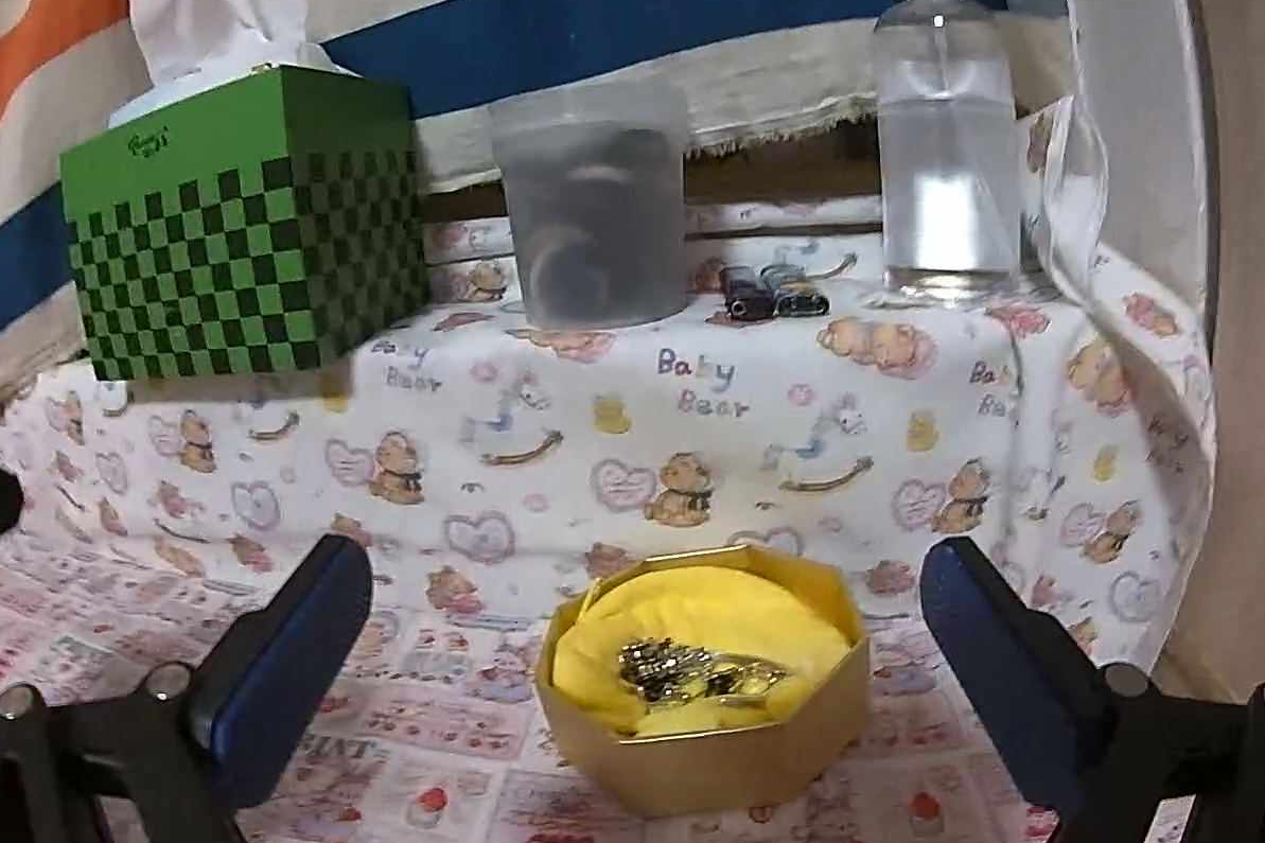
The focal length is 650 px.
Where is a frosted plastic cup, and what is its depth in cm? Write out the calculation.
Pixel: (595, 203)
Edges: (508, 215), (682, 193)
Size in pixels = sqrt((682 - 508)^2 + (215 - 193)^2) = 175 px
Real size: about 7.8 cm
Depth = focal length * real size / size in pixels = 650 * 7.8 / 175 = 29.0 cm
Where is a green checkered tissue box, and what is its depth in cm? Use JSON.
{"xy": [250, 241], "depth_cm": 23.9}
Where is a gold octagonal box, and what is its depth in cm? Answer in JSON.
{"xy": [707, 740], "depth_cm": 16.9}
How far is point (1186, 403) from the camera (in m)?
0.207
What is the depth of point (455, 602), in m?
0.305
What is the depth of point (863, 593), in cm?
27.7
